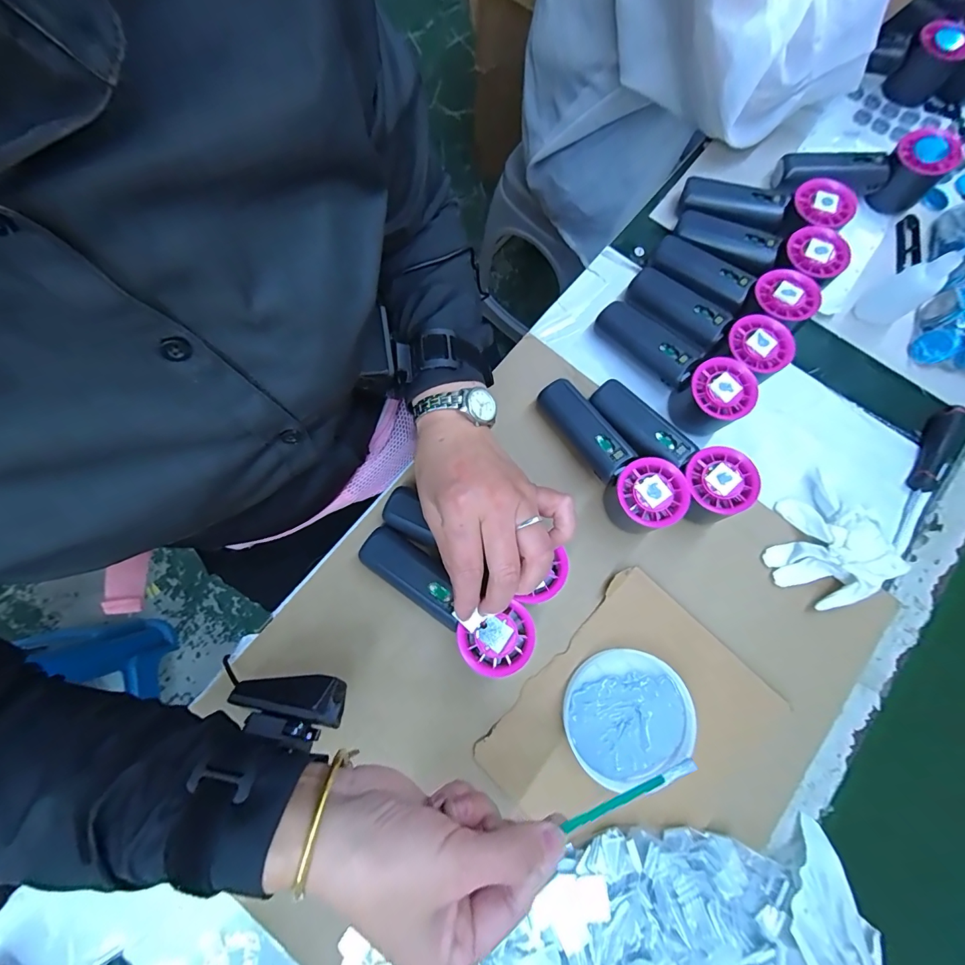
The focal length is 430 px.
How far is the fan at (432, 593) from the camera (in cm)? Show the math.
Opposite edges: (381, 526), (525, 665)
Actual size ≈ 16.3 cm
Apparent size = √((525 − 381)² + (665 − 526)²) = 200 px
Distance from the camera = focal length × actual size / apparent size = 430 × 16.3 / 200 = 35.0 cm
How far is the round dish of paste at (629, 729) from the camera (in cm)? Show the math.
Opposite edges: (620, 648), (620, 793)
Actual size ≈ 11.5 cm
Apparent size = 793 − 648 = 145 px
Distance from the camera = focal length × actual size / apparent size = 430 × 11.5 / 145 = 34.1 cm
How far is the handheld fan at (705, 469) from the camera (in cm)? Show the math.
Opposite edges: (611, 380), (725, 518)
Actual size ≈ 15.9 cm
Apparent size = √((725 − 611)² + (518 − 380)²) = 179 px
Distance from the camera = focal length × actual size / apparent size = 430 × 15.9 / 179 = 38.2 cm
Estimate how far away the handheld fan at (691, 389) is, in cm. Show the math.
Opposite edges: (595, 325), (755, 406)
Actual size ≈ 16.8 cm
Apparent size = √((755 − 595)² + (406 − 325)²) = 179 px
Distance from the camera = focal length × actual size / apparent size = 430 × 16.8 / 179 = 40.4 cm
